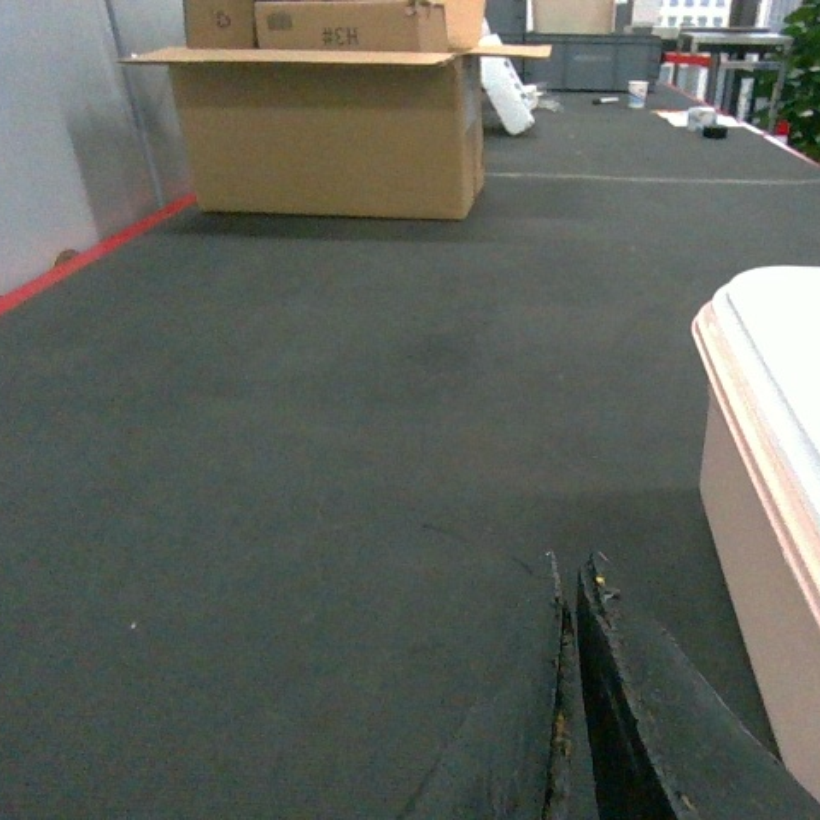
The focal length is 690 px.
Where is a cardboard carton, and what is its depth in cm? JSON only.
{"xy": [217, 24], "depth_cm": 105.8}
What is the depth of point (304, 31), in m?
1.039
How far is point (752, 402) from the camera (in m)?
0.332
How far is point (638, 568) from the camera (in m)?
0.443
